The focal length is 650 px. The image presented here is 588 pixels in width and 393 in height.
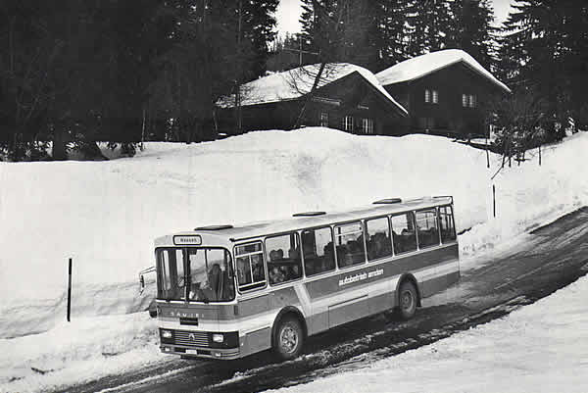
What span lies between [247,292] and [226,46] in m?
25.9

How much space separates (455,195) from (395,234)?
1711 cm

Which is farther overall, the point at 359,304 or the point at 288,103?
the point at 288,103

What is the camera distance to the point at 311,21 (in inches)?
2105

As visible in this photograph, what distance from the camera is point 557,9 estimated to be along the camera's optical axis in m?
46.7

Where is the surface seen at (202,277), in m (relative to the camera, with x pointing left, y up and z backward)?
(1.76, -1.57, -12.43)

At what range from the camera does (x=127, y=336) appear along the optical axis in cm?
1443

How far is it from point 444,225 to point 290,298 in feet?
21.3

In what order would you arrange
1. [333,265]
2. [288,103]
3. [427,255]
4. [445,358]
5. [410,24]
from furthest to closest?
1. [410,24]
2. [288,103]
3. [427,255]
4. [333,265]
5. [445,358]

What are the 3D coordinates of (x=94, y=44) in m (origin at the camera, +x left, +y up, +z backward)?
(8.16, 6.21, -26.41)

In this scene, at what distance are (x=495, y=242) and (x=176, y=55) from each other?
17.1 meters

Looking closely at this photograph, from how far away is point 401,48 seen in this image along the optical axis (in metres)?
78.2

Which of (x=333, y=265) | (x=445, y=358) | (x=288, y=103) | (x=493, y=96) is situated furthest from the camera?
(x=493, y=96)

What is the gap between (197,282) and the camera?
12.5m

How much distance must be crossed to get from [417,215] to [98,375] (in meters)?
8.82

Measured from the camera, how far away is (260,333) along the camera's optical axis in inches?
494

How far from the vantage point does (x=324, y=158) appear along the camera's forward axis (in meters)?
32.6

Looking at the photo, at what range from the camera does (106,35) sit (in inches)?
1069

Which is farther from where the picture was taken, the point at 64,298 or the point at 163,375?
the point at 64,298

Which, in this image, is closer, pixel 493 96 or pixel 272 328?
pixel 272 328

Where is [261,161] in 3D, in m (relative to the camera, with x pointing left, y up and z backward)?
(1.57, 1.69, -30.97)

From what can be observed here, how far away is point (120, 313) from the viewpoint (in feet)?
55.5

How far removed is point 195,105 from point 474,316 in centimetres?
2071
